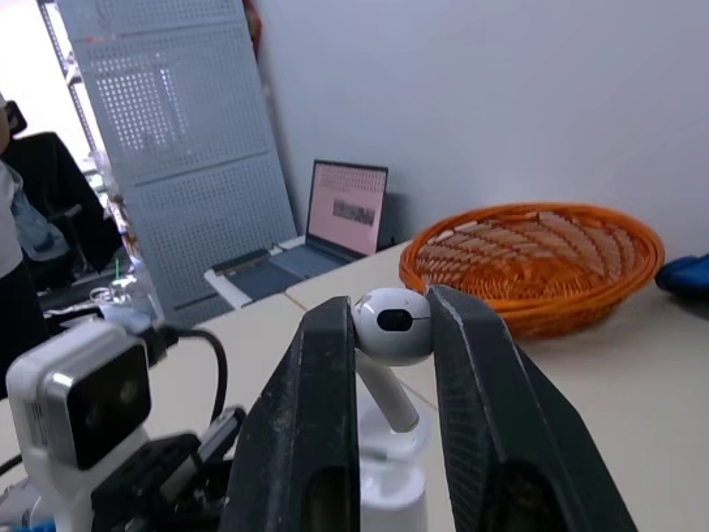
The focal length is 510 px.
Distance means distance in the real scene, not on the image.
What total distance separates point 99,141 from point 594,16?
1194 millimetres

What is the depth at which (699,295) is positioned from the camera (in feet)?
1.657

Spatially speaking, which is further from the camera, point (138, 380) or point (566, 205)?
point (566, 205)

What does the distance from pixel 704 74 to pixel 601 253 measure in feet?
0.697

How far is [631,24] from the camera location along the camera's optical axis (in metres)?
0.568

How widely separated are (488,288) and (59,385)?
518 mm

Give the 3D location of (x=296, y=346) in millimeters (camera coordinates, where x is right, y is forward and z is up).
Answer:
(-9, 78, -12)

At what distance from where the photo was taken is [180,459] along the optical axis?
0.209m

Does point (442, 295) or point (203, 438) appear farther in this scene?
point (203, 438)

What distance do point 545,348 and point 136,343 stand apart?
41.3cm

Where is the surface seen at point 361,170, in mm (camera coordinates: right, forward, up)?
(15, 1093, 205)

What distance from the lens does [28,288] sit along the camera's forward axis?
1.032m

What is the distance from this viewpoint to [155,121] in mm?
1329

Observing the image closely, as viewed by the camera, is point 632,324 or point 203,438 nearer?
point 203,438

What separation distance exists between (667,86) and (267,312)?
545 mm

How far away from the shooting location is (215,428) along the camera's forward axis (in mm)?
249

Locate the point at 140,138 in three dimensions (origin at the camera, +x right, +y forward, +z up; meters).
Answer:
(-0.565, 1.326, 0.334)

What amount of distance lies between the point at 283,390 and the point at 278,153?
4.971ft

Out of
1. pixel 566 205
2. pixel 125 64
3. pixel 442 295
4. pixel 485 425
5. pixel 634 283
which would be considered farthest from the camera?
pixel 125 64

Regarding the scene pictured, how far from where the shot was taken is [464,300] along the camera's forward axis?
0.092 metres

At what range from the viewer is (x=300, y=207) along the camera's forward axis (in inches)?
59.80

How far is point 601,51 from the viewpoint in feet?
1.984

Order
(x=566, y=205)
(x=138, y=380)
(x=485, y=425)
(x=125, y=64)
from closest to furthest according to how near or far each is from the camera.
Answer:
(x=485, y=425)
(x=138, y=380)
(x=566, y=205)
(x=125, y=64)
